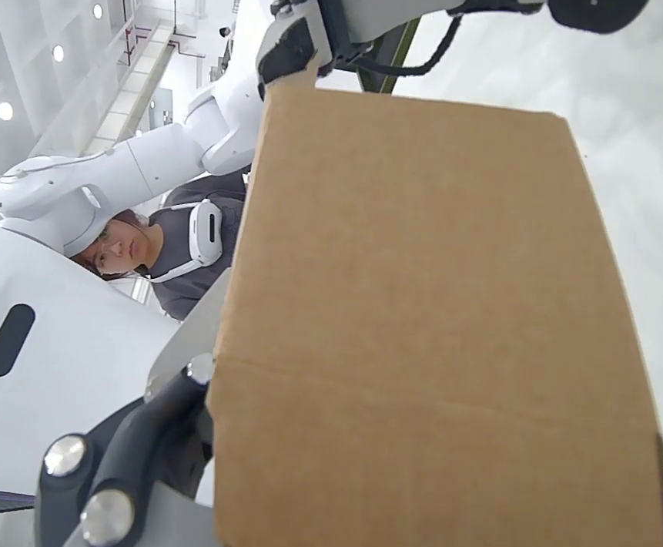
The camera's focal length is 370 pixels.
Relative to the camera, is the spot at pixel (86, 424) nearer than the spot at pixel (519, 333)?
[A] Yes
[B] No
[B] No

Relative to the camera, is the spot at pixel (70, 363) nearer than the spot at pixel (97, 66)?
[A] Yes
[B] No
[A] Yes

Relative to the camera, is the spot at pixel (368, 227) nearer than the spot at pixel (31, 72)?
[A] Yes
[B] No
[A] Yes

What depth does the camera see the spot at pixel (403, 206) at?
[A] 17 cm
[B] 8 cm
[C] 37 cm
[B] 8 cm

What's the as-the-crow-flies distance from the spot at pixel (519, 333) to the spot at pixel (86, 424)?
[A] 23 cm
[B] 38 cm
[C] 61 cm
[B] 38 cm

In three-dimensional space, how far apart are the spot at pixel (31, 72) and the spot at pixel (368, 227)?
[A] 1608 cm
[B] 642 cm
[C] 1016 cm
[B] 642 cm

